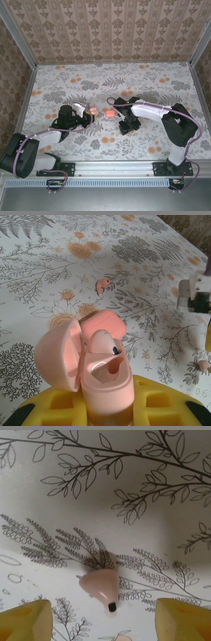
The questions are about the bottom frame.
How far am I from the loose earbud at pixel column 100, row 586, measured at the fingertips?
It's 0.011 m.
